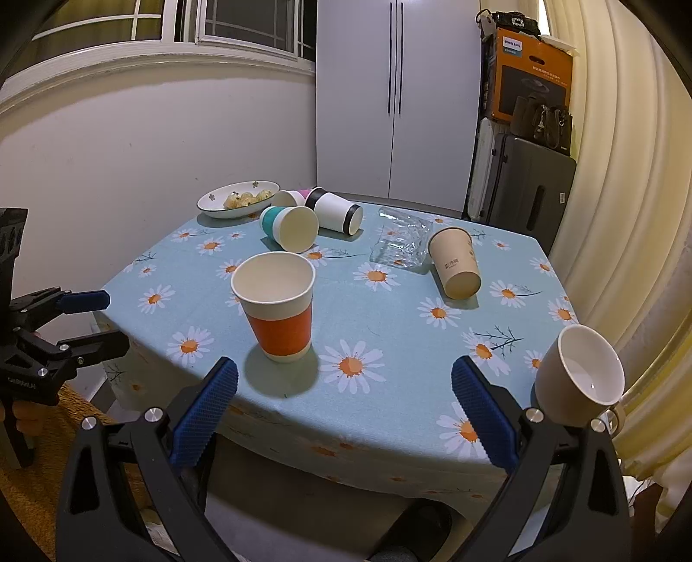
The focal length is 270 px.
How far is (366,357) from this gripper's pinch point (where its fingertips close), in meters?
0.140

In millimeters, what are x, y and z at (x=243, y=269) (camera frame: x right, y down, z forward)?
(-91, -17, 233)

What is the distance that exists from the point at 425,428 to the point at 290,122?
1542 mm

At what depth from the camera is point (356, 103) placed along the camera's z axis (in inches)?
52.48

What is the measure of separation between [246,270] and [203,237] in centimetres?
31.4

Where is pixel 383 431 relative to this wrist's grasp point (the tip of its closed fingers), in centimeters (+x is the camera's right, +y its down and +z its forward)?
(3.4, 8.5, 7.0)

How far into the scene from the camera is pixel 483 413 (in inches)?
3.02

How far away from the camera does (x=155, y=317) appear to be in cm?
29.7

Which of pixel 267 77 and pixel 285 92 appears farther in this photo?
pixel 285 92

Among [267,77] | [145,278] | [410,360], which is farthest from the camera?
[267,77]

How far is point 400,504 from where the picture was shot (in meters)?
0.424

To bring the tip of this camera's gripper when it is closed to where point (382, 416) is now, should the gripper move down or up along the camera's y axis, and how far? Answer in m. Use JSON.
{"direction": "down", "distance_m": 0.076}

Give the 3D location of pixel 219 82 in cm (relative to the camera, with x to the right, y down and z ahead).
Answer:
(-46.7, -78.1, 70.3)

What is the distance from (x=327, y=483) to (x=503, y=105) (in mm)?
1601

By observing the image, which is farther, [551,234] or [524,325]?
[551,234]

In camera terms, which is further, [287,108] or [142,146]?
[287,108]

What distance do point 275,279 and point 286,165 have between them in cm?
133.5

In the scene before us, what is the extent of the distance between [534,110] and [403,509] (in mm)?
1433

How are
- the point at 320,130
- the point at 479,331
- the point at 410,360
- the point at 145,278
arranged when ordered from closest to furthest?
the point at 410,360
the point at 479,331
the point at 145,278
the point at 320,130

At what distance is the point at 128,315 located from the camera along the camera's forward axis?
0.295 m

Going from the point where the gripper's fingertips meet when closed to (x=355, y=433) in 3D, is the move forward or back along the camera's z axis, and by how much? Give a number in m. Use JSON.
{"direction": "forward", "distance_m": 0.069}

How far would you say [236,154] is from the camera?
965 mm

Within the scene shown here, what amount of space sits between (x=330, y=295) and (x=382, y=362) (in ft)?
0.386

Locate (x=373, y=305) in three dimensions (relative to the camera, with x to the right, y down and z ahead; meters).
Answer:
(0.038, 0.022, 0.326)

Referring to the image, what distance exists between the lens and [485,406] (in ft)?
0.249

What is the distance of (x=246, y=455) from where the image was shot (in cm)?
51.5

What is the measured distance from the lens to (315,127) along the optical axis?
153.7 cm
